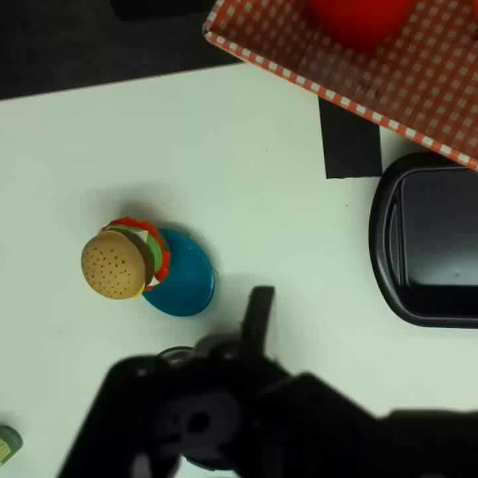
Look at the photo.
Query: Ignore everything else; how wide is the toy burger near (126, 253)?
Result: about 8.0 cm
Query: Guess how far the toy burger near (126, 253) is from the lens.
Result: about 43.9 cm
